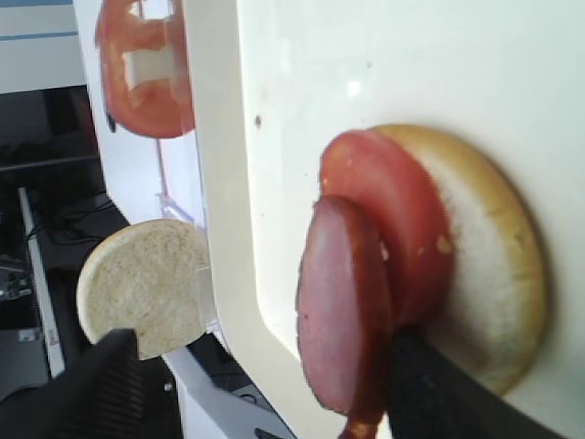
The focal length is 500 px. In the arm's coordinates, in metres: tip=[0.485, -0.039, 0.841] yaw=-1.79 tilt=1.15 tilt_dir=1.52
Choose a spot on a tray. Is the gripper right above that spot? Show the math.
Tray: pixel (232, 205)
Going straight down, the gripper lands at: (340, 342)
Error right in the image: about -0.147 m
Error up in the image: about -0.037 m (measured parallel to the ground, though from here the point appears above the landing spot)
Image right, in the arm's axes = (cos(yaw), sin(yaw)) = (cos(-1.79), sin(-1.79)) = (-0.217, -0.976)
Image up, in the arm's axes = (-sin(yaw), cos(yaw)) = (0.976, -0.217)
Move = error right * image right + error up * image up = -0.147 * (-0.217, -0.976) + (-0.037) * (0.976, -0.217) = (-0.004, 0.152) m
New position = tip + move = (0.485, -0.039) + (-0.004, 0.152) = (0.481, 0.113) m
Length of the move = sqrt((-0.004)^2 + 0.152^2) = 0.152 m
Lined up (within 0.02 m)? 0.152 >= 0.02, so no
